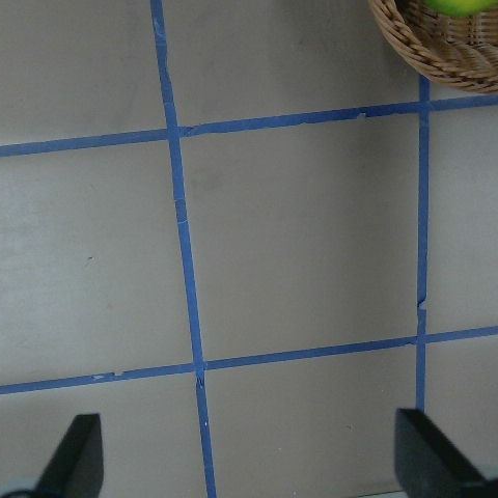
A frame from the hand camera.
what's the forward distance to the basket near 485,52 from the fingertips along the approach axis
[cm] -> 28.1 cm
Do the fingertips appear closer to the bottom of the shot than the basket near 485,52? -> yes
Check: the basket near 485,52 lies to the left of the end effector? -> no
